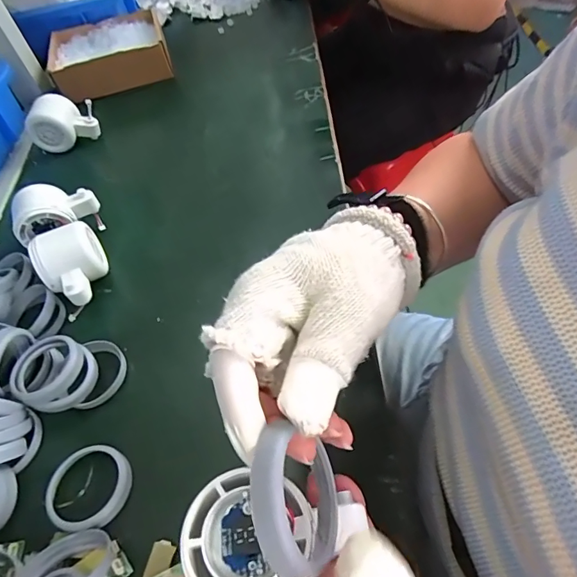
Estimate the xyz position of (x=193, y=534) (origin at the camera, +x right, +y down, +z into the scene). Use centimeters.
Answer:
(-4.1, 10.5, 18.9)

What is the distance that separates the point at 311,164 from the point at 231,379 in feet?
1.212

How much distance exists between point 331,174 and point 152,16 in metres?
0.458

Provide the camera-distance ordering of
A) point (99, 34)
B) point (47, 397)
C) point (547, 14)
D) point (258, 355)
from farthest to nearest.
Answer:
1. point (547, 14)
2. point (99, 34)
3. point (47, 397)
4. point (258, 355)

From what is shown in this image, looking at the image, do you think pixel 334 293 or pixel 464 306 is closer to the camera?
pixel 334 293

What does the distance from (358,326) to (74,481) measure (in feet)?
0.895

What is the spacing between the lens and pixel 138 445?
1.152 ft

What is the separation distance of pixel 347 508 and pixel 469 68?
866 mm

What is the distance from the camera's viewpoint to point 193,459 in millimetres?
352

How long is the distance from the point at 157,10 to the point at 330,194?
59.3 centimetres

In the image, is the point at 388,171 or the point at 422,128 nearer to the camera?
the point at 422,128

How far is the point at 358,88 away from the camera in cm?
79.7

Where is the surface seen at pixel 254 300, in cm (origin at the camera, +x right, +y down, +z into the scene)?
(-1.5, 0.5, 19.9)

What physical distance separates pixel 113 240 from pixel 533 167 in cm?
40.4

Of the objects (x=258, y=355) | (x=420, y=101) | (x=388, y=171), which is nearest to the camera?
(x=258, y=355)

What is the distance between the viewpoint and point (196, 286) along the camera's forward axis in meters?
0.474

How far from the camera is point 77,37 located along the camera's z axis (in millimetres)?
712

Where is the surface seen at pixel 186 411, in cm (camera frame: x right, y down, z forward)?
(-8.7, 10.5, 37.6)

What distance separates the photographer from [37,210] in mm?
442

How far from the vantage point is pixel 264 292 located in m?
0.202

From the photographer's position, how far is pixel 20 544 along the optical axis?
1.029 feet

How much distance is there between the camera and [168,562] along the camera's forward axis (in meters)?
0.289

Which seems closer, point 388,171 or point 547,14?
point 388,171
